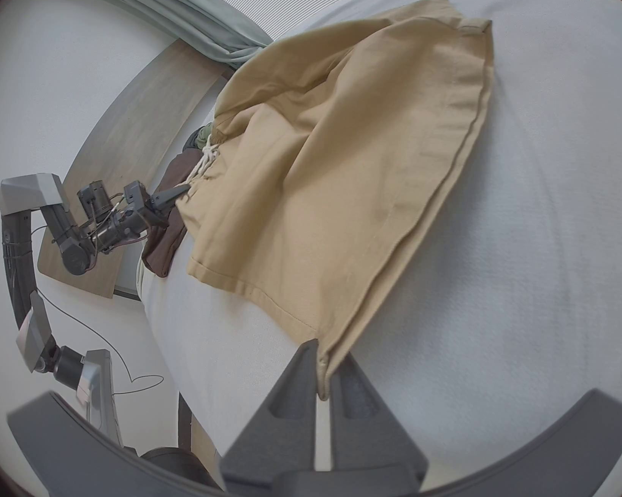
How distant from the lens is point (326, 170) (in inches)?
5.20

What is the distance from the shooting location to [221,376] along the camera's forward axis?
0.503 feet

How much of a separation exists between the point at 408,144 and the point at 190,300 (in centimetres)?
29.1

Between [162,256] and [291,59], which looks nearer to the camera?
[291,59]

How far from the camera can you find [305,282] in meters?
0.118

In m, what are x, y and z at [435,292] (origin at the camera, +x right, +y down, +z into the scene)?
(0.054, 0.020, 0.076)

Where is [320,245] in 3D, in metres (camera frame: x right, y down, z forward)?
(0.006, -0.002, 0.119)

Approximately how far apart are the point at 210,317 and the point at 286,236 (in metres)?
0.133

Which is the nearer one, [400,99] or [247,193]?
[400,99]

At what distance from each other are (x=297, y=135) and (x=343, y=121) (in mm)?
45

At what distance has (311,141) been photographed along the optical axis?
0.418 feet

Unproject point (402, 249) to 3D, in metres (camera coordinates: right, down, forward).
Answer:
(0.039, 0.000, 0.080)

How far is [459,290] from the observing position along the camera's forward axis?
6.9 cm

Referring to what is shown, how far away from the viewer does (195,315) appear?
217 millimetres

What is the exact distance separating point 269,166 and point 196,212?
0.130 metres

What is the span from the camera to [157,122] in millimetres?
721

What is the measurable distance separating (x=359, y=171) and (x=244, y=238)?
0.100m

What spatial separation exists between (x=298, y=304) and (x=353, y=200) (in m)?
0.070

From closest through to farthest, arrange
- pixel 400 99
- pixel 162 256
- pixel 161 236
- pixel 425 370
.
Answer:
pixel 425 370 → pixel 400 99 → pixel 162 256 → pixel 161 236

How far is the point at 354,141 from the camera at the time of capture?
12.0 cm

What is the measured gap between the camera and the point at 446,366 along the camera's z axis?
0.207ft

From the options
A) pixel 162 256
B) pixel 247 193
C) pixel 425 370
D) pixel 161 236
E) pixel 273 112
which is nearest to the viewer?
pixel 425 370
